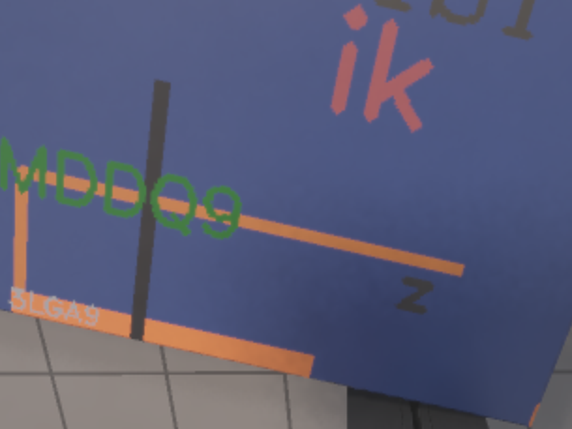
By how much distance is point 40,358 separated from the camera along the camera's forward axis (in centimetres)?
14.5

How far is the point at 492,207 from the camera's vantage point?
8.1cm

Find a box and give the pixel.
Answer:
(231, 59)

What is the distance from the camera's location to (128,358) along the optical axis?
0.142 metres

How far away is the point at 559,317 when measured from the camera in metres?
0.084
